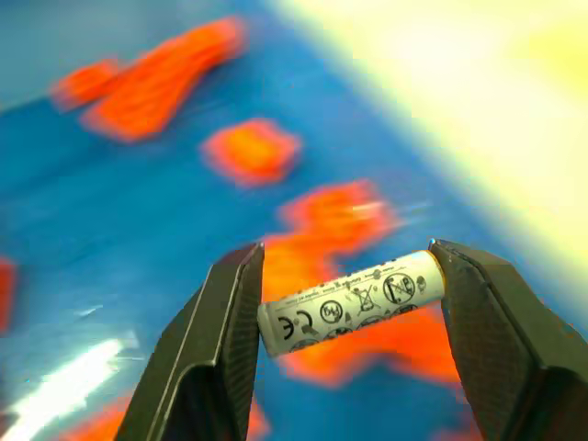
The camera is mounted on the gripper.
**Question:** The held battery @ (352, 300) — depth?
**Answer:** About 8.8 centimetres from the camera.

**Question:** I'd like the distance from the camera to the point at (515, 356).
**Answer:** The camera is 6.1 centimetres from the point at (515, 356).

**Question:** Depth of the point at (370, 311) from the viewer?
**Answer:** 8.8 centimetres from the camera.

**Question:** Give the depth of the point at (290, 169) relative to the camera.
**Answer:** The camera is 18.0 centimetres from the point at (290, 169).

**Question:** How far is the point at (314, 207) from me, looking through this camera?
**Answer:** That's 16.9 centimetres.

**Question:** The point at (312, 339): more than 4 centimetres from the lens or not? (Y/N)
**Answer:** Y.

